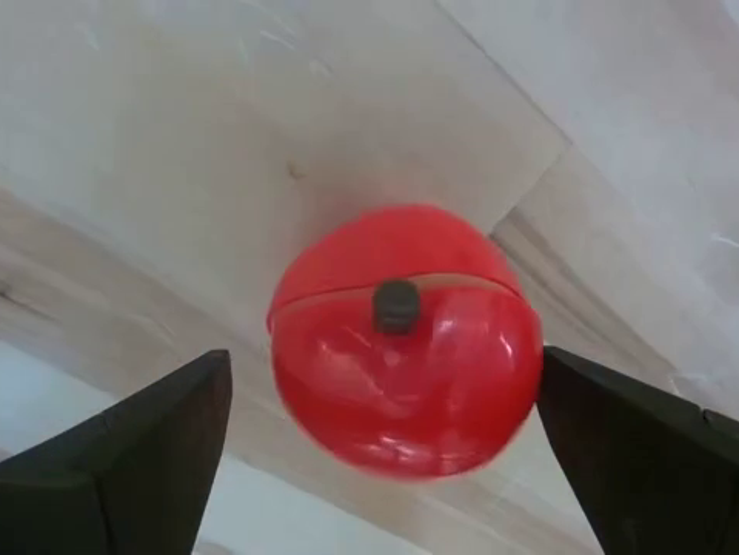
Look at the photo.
Q1. what depth is the spot at [214, 497] at
Report lengths in millimetres.
A1. 164 millimeters

Q2. Guess how far the spot at [710, 153] is from the lens. Report lengths in millimetres.
A2. 139 millimeters

Q3. Give me the depth of the spot at [256, 117]. Report lengths in millimetres.
A3. 116 millimeters

Q4. I'd like the distance from the camera to the spot at [196, 406]. Report lengths in millimetres.
A4. 82 millimeters

Q5. What's the camera's distance to the spot at [405, 287], in millimetres?
A5. 89 millimeters

Q6. Identify whichever of the spot at [110, 26] and the spot at [722, 521] lies farther from the camera.
A6. the spot at [110, 26]

Q7. What's the distance between the spot at [710, 153] and the spot at [196, 406], in millimetres?
A7. 143 millimeters

